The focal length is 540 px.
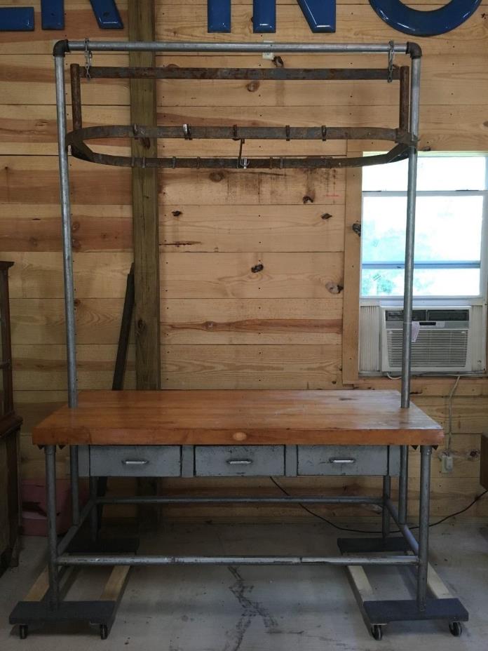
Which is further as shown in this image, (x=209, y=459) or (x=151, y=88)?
(x=151, y=88)

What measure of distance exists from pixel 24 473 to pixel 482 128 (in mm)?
2894

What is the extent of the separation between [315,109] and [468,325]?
1.32 meters

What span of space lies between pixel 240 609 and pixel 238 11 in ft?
8.74

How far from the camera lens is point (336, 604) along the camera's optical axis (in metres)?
2.16

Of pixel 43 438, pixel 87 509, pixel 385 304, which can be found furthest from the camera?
pixel 385 304

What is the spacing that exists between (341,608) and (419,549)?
1.39ft

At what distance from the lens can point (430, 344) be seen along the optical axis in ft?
9.05

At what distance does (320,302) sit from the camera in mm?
2725

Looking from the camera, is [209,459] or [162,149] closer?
[209,459]

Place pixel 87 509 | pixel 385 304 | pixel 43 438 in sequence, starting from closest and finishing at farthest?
pixel 43 438 → pixel 87 509 → pixel 385 304

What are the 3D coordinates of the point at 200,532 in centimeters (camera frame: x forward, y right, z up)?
(272, -22, -105)

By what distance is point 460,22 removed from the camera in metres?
2.57

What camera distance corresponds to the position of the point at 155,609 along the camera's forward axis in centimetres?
213

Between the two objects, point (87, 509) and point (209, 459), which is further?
point (87, 509)

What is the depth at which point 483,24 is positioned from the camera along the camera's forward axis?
2.59m

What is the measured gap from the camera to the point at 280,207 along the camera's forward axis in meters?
2.67

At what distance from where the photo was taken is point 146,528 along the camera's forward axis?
8.98 feet

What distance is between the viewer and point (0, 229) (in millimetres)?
2682

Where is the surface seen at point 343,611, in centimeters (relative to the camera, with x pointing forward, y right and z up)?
(212, 39, -112)

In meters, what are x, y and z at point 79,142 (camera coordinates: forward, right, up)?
(1.94, -0.59, 0.66)

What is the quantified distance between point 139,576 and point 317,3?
9.03ft

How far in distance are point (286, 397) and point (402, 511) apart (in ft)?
2.38
